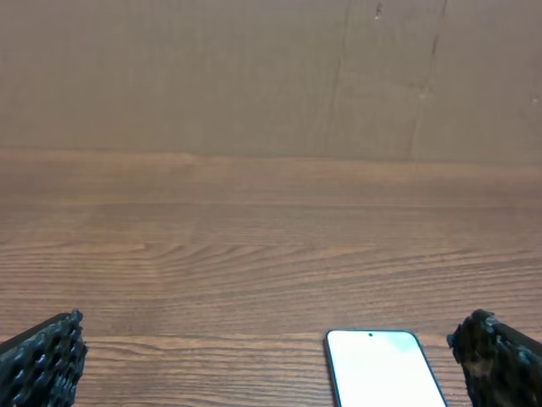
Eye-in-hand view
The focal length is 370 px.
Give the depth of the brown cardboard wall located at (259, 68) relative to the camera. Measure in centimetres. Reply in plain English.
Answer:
Estimated at 56.1 centimetres.
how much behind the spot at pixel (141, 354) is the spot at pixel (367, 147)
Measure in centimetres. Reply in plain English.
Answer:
My estimate is 36.1 centimetres.
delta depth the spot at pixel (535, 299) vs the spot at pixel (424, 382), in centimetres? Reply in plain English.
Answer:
9.4 centimetres behind.
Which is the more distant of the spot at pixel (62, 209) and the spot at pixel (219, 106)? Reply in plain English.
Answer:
The spot at pixel (219, 106) is the more distant one.
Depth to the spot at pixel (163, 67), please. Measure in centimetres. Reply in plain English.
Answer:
Maybe 54.7 centimetres.
